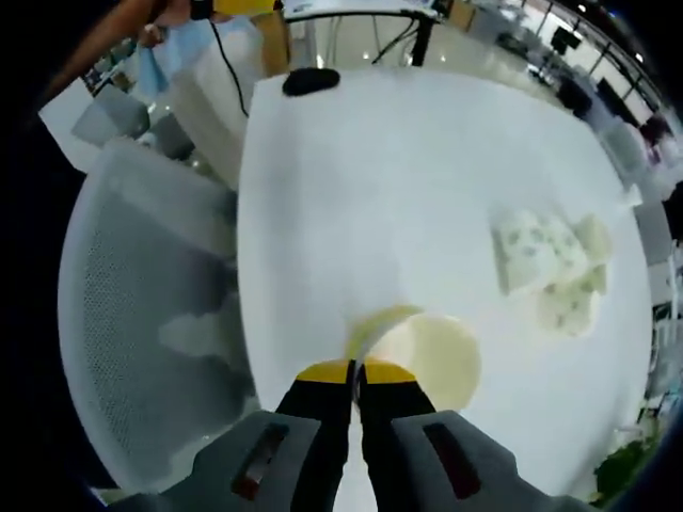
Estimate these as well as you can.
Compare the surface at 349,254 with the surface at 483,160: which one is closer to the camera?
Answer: The surface at 349,254.
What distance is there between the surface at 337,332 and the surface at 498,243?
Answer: 8.5 inches.
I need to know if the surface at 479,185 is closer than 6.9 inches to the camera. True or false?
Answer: False.
